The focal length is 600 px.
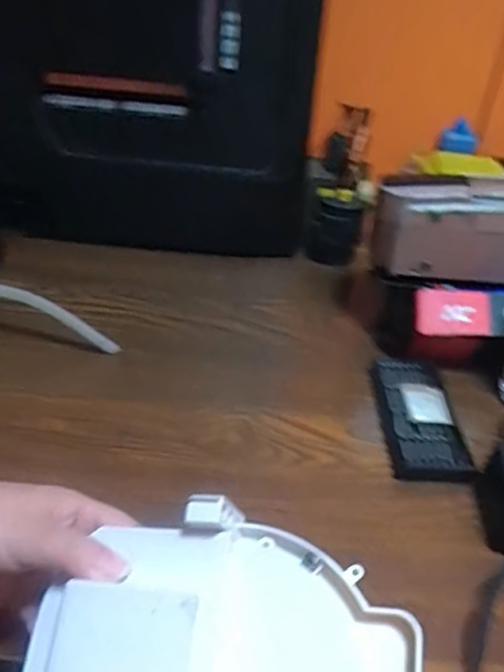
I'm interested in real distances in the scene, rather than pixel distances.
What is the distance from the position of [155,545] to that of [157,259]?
54.5 centimetres

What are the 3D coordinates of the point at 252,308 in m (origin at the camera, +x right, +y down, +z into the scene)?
(0.001, -0.029, 0.715)

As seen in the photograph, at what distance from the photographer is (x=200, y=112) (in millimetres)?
777

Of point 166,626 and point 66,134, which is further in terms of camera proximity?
point 66,134

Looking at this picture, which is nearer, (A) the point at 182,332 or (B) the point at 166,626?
(B) the point at 166,626

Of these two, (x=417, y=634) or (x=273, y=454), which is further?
(x=273, y=454)

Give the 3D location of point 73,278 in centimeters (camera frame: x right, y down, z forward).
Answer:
(-21.4, -6.5, 73.8)

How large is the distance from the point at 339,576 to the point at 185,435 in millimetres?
268

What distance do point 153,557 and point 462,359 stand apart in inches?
17.66

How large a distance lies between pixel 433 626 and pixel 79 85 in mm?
702

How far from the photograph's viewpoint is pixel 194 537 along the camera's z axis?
268mm

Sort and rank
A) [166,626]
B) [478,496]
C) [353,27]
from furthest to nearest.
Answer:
[353,27] > [478,496] > [166,626]

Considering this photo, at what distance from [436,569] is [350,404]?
19.0cm

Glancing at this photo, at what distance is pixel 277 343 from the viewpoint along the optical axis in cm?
65.3

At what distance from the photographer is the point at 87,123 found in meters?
0.795

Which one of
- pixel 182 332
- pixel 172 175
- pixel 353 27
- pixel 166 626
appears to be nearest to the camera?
pixel 166 626

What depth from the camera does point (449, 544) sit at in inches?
16.85

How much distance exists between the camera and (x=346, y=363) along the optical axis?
2.059ft

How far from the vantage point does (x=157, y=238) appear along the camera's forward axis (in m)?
0.937

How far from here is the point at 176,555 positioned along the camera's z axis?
10.48 inches

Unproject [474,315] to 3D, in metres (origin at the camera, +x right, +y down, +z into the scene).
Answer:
(0.211, -0.017, 0.583)

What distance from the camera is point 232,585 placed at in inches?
10.00

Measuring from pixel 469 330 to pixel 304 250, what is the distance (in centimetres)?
30.8
